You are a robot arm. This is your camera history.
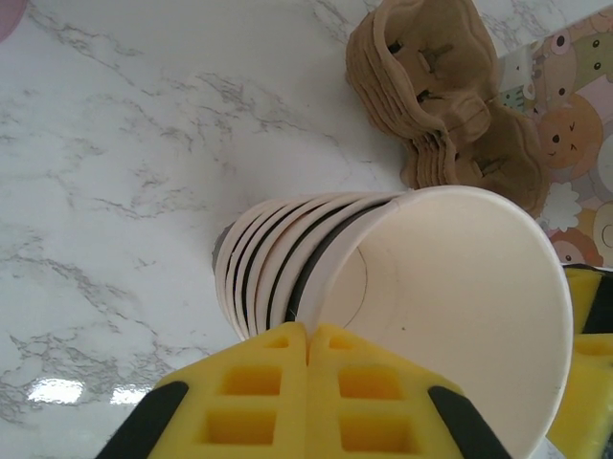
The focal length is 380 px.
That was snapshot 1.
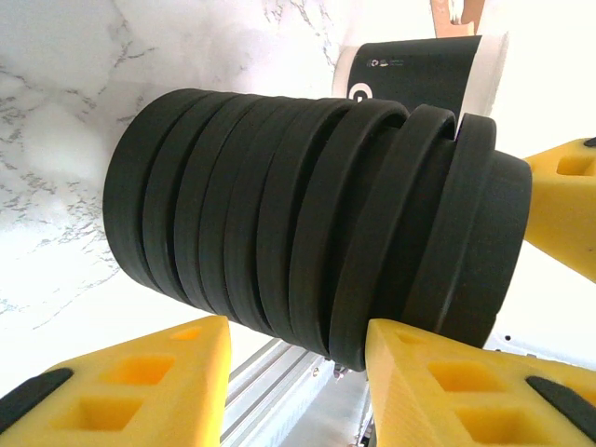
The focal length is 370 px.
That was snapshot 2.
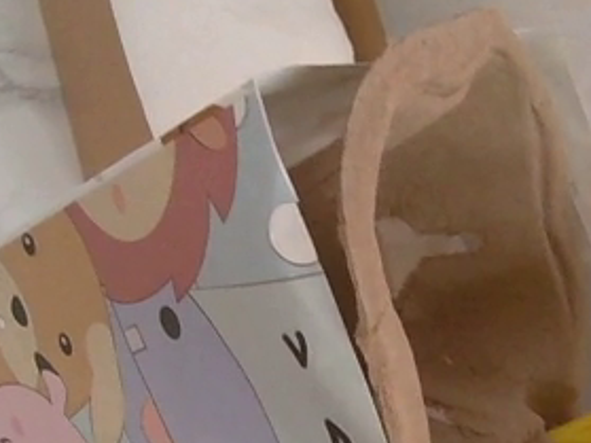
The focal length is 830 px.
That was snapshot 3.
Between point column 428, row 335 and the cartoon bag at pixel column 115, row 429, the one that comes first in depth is the cartoon bag at pixel column 115, row 429.
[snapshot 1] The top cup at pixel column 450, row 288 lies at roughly 14.7 cm from the camera.
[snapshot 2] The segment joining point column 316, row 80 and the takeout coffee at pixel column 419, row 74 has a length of 6.8 cm.
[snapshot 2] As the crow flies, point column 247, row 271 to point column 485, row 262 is 6.2 cm.
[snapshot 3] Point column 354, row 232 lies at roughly 12.1 cm from the camera.
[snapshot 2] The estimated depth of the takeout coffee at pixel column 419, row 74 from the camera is 23.7 cm.
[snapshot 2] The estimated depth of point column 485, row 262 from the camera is 8.5 cm.
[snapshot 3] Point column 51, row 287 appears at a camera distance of 17.5 cm.
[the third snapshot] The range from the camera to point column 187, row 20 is 46.8 cm.
